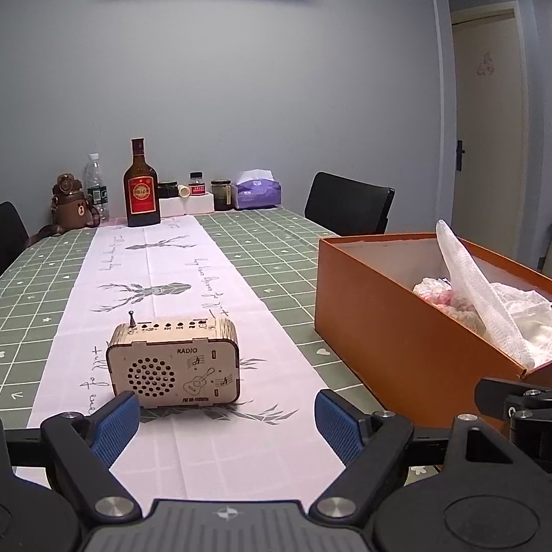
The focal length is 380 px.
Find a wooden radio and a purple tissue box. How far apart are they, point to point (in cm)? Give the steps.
Wooden radio: at (174, 363), depth ≈ 31.9 cm
Purple tissue box: at (258, 189), depth ≈ 117.5 cm
Offset across the image ≈ 45.1 cm
Depth offset = 117.5 - 31.9 = 85.6 cm
Total distance = √(offset across the image² + depth offset²) = √(45.1² + 85.6²) = 96.8 cm
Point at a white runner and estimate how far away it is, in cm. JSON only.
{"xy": [149, 282], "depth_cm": 63.8}
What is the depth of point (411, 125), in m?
1.293
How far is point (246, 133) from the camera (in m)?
1.177
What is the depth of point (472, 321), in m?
0.263
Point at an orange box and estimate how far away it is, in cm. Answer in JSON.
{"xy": [402, 343], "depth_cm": 29.2}
